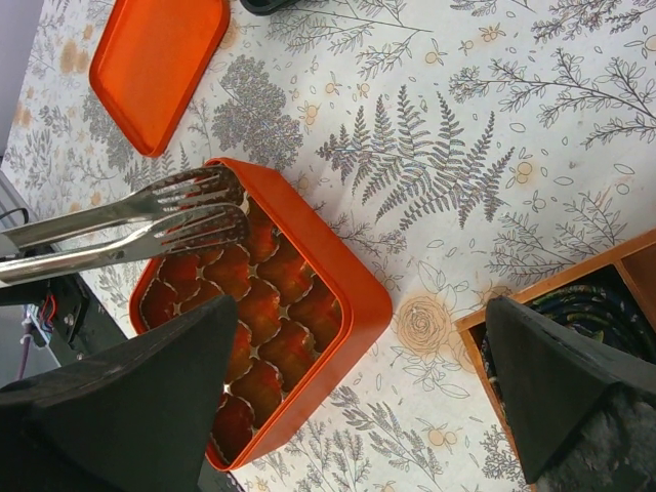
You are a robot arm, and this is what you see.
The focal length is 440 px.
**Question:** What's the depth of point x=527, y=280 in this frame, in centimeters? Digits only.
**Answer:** 26.9

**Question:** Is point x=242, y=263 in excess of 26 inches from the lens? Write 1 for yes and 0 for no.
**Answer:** 0

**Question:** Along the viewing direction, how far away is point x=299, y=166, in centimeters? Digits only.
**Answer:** 38.1

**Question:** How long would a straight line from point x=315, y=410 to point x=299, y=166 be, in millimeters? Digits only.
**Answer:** 203

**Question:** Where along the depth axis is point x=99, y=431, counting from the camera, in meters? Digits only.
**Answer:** 0.077

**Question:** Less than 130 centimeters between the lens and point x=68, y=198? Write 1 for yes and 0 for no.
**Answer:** 1

